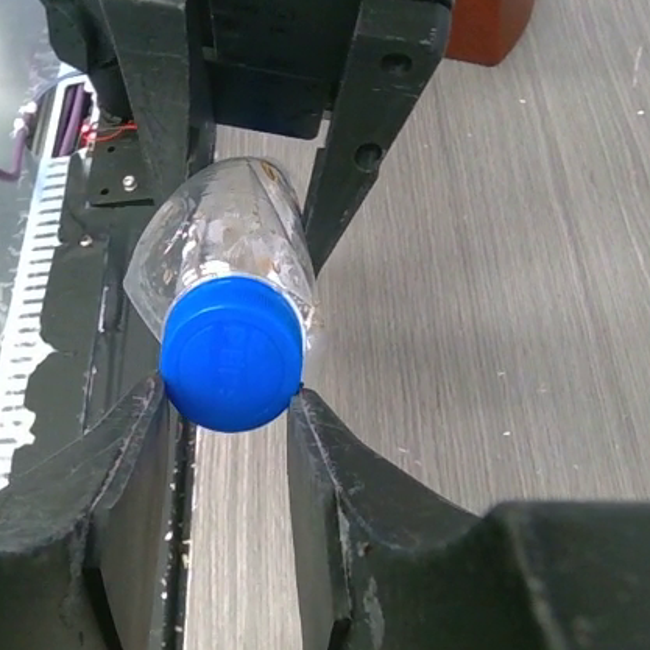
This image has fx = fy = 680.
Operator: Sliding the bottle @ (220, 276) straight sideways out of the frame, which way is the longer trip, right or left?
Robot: right
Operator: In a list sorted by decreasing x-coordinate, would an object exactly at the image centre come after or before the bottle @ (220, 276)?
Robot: before
